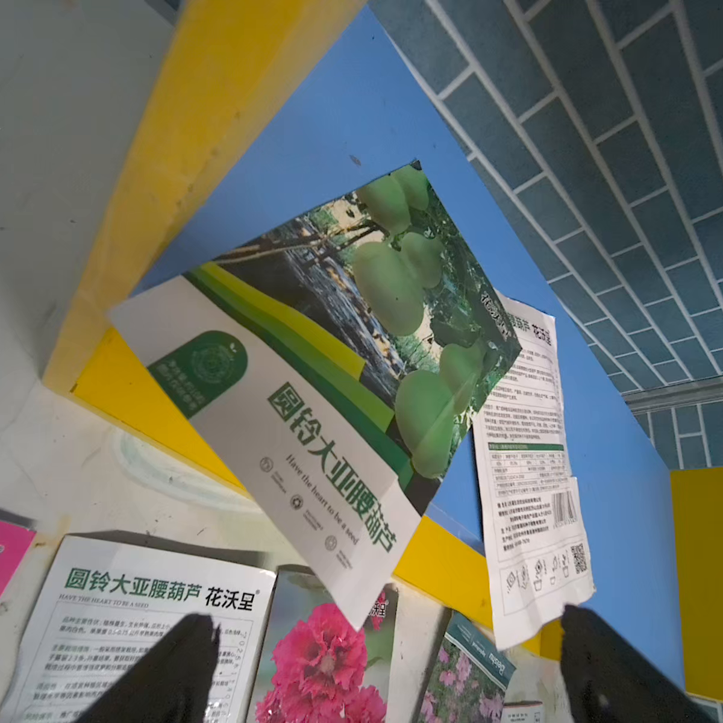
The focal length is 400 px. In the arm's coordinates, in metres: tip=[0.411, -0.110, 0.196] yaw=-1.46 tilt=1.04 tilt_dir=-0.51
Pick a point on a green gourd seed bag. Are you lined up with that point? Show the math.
Green gourd seed bag: pixel (321, 387)
Spot straight below the gripper: (150, 568)
Gap right in the image ≈ 0.001 m
Gap up in the image ≈ 0.060 m
Image right, in the arm's axes = (cos(yaw), sin(yaw)) = (cos(-1.46), sin(-1.46)) = (0.111, -0.994)
Image up, in the arm's axes = (-sin(yaw), cos(yaw)) = (0.994, 0.111)
Move = gap right × image right + gap up × image up = 0.001 × (0.111, -0.994) + 0.060 × (0.994, 0.111) = (0.060, 0.006) m
New position = tip + move = (0.411, -0.110) + (0.060, 0.006) = (0.471, -0.104) m
Distance to move = √(0.060² + 0.006²) = 0.060 m
Lined up (within 0.02 m)? 0.060 ≥ 0.02, so no
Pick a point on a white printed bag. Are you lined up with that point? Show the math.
White printed bag: pixel (535, 469)
Spot straight below the gripper: (150, 568)
Gap right in the image ≈ 0.152 m
Gap up in the image ≈ 0.048 m
Image right, in the arm's axes = (cos(yaw), sin(yaw)) = (cos(-1.46), sin(-1.46)) = (0.111, -0.994)
Image up, in the arm's axes = (-sin(yaw), cos(yaw)) = (0.994, 0.111)
Move = gap right × image right + gap up × image up = 0.152 × (0.111, -0.994) + 0.048 × (0.994, 0.111) = (0.065, -0.146) m
New position = tip + move = (0.411, -0.110) + (0.065, -0.146) = (0.476, -0.256) m
Distance to move = √(0.065² + (-0.146)²) = 0.160 m
Lined up (within 0.02 m)? 0.160 ≥ 0.02, so no
